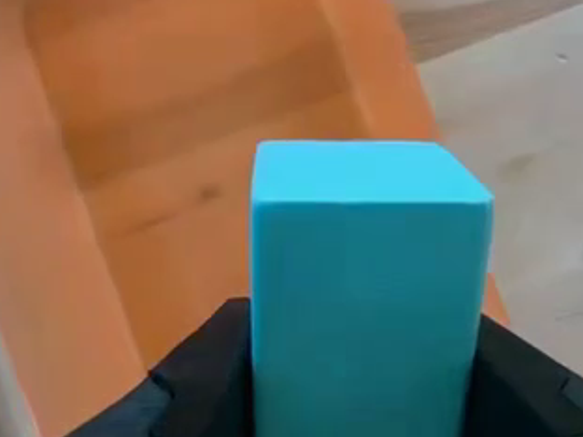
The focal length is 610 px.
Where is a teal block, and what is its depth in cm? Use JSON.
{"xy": [370, 221], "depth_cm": 7.4}
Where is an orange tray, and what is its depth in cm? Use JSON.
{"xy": [142, 27], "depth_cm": 22.3}
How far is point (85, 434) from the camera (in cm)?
6.1
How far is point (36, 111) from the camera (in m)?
0.224
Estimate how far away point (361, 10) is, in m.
0.219
